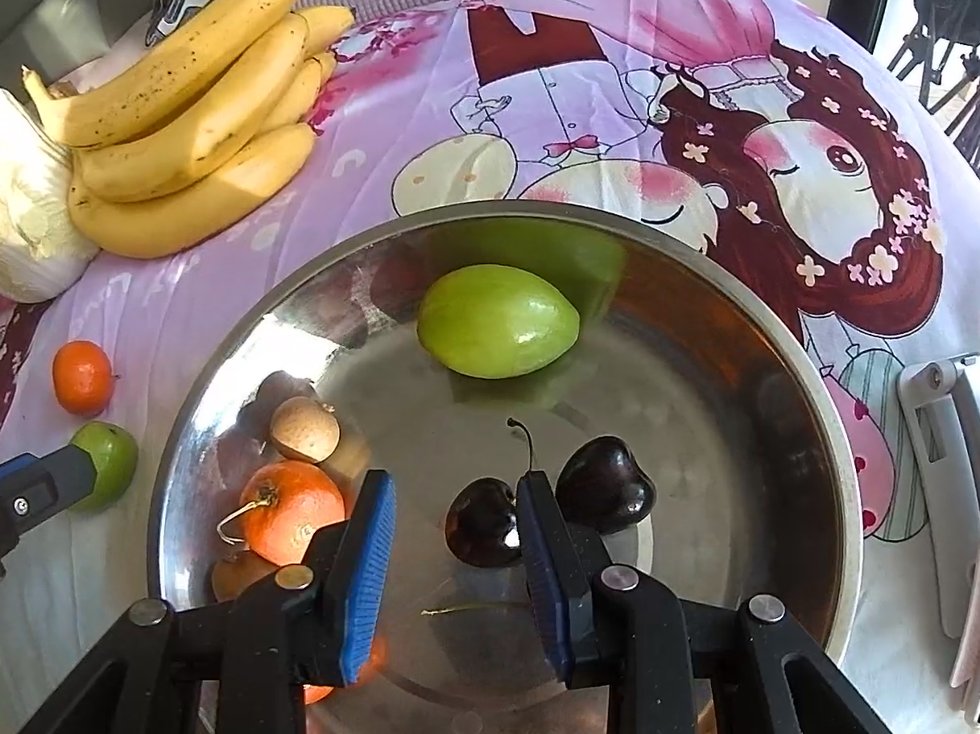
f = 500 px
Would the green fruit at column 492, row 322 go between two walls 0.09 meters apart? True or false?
true
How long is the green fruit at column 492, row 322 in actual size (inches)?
2.1 inches
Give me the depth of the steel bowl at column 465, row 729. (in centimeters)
12.8 centimeters
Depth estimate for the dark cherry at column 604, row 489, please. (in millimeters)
133 millimeters
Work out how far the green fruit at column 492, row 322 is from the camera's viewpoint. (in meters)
0.157 meters
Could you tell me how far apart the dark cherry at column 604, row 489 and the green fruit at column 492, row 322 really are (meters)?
0.062 meters
